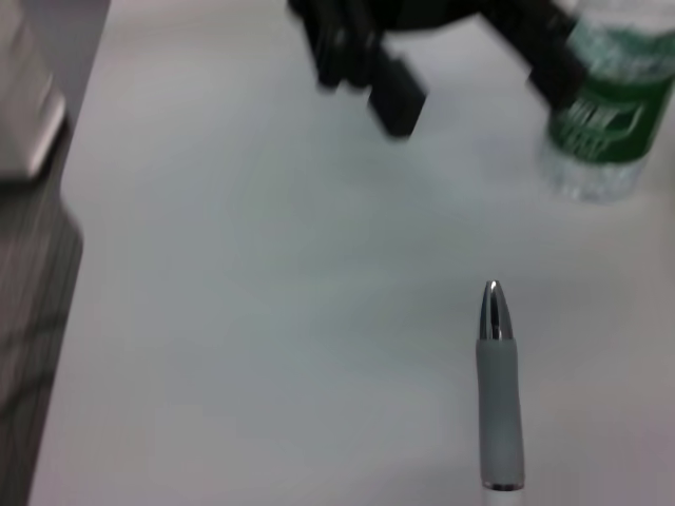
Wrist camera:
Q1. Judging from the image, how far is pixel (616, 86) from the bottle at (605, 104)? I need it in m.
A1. 0.011 m.

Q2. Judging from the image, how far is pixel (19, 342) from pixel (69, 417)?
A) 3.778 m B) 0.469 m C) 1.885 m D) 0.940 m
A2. D

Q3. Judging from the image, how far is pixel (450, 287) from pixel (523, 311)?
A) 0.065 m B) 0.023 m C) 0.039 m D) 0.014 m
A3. C

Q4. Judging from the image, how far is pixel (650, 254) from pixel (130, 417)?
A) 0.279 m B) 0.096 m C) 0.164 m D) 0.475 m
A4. A

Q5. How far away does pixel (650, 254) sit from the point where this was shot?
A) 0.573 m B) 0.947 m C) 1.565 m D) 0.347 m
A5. D

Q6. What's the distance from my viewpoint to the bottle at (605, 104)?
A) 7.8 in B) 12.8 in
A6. B

